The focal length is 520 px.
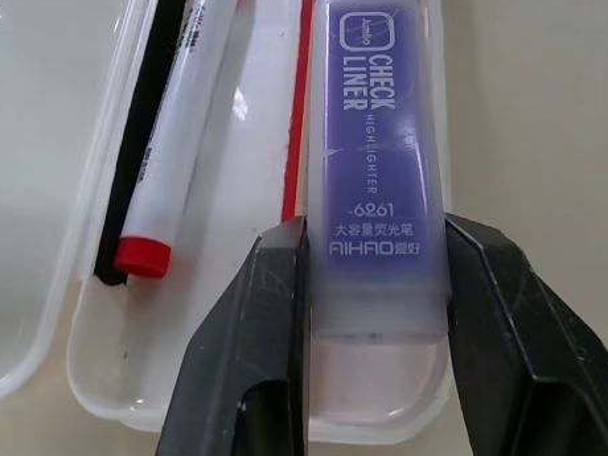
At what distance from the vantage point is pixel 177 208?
143 mm

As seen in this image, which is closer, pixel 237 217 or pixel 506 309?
pixel 506 309

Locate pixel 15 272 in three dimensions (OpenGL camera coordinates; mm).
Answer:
(-70, -11, -130)

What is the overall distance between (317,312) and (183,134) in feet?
0.263

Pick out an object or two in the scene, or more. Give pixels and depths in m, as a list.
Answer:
- purple highlighter [378,140]: 0.098 m

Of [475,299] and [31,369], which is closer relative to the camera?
[475,299]

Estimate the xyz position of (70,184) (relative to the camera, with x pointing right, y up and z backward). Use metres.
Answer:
(-0.063, 0.012, -0.143)

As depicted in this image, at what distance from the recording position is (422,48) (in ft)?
0.365

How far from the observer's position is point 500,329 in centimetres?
6.9

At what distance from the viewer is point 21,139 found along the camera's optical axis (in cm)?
14.0

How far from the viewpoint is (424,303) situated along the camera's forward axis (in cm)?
8.7

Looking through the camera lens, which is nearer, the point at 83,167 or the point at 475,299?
the point at 475,299

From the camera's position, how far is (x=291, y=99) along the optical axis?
6.05 inches

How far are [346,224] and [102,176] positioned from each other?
83mm

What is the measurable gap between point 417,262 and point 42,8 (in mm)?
135

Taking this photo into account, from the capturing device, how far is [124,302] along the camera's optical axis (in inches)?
5.46

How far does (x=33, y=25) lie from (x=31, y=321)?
84 mm

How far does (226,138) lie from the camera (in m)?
0.153
